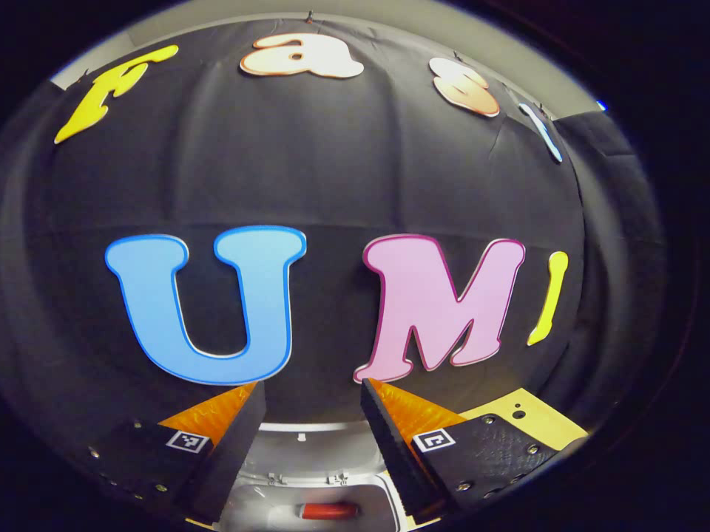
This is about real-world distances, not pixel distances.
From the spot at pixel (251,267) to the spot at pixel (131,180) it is twenty-seven centimetres.
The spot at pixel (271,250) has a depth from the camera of thirty-one centimetres.
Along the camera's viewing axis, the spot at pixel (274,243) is thirty-one centimetres out.
